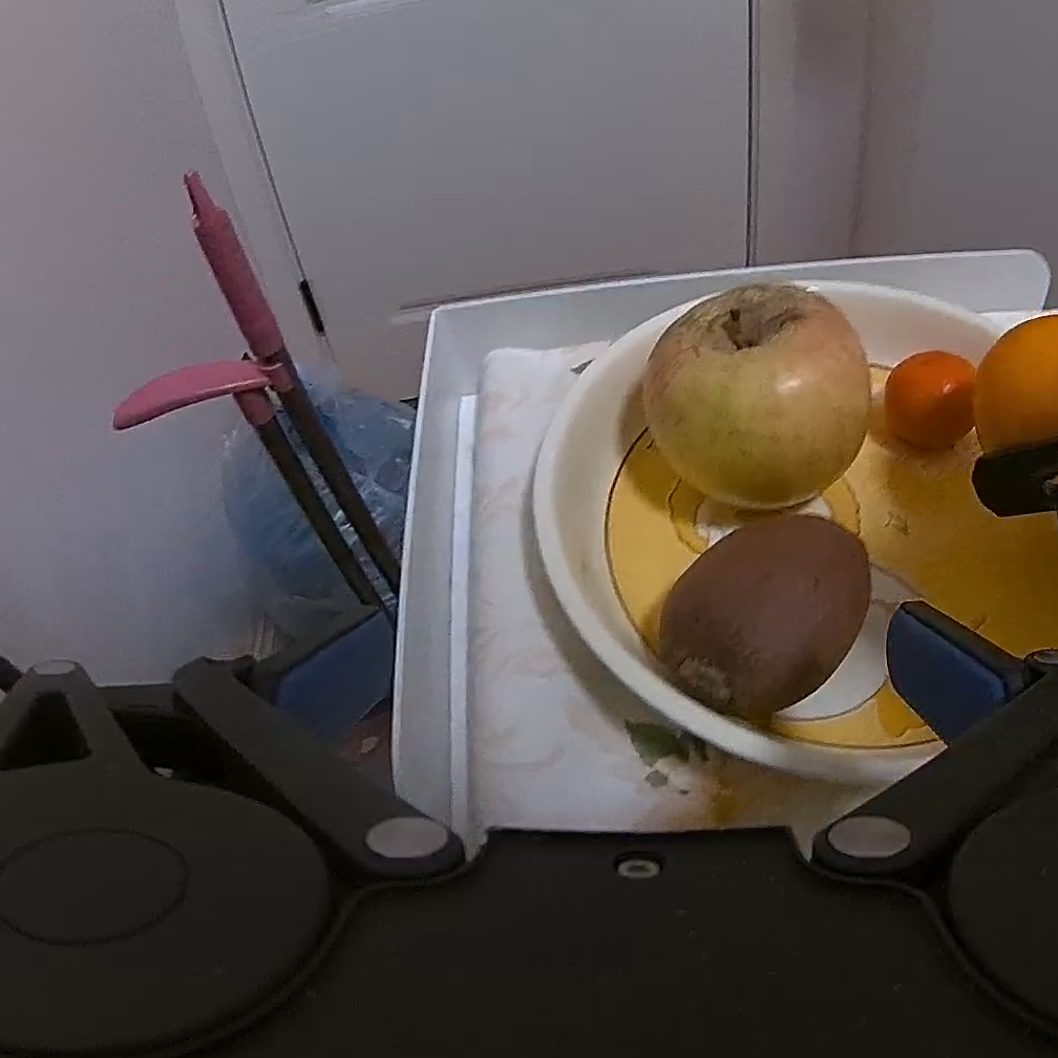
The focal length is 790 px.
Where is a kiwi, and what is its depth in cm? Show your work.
Position in the image: (763, 613)
Opposite edges: (706, 551), (831, 676)
Size in pixels = √((831 − 706)² + (676 − 551)²) = 177 px
Physical size ≈ 4.6 cm
Depth = focal length × physical size / size in pixels = 790 × 4.6 / 177 = 20.5 cm
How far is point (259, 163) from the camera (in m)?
1.05
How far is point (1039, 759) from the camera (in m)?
0.07
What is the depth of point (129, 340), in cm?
76.5
